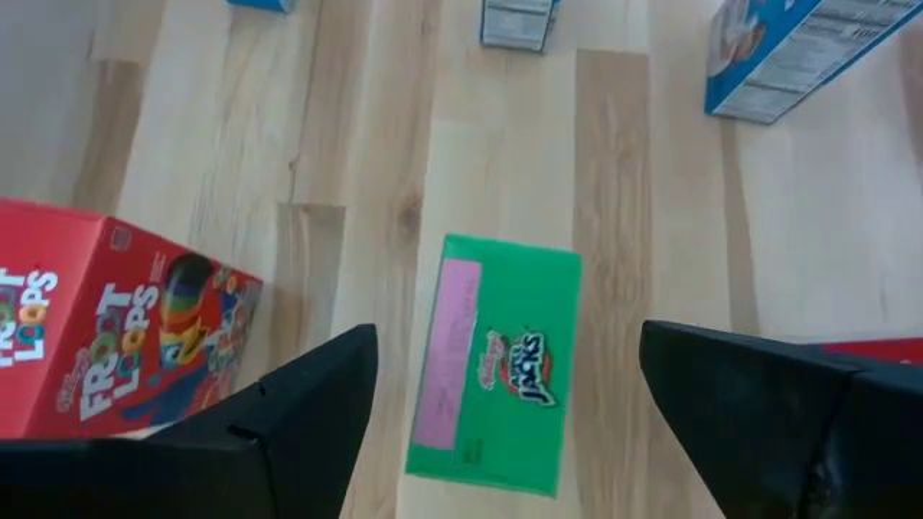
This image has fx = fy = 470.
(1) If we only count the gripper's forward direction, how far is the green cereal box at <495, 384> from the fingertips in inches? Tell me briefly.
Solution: Around 0.6 inches to go.
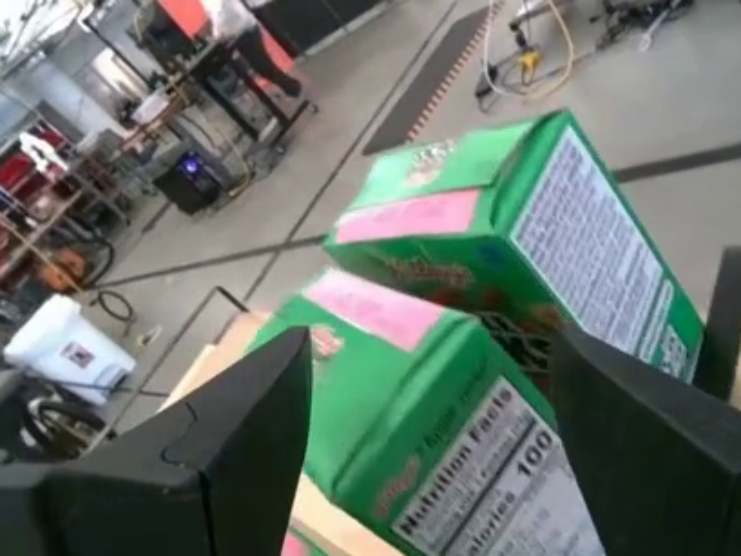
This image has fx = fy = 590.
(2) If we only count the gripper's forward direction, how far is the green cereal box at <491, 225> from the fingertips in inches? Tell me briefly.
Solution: Around 1.1 inches to go.
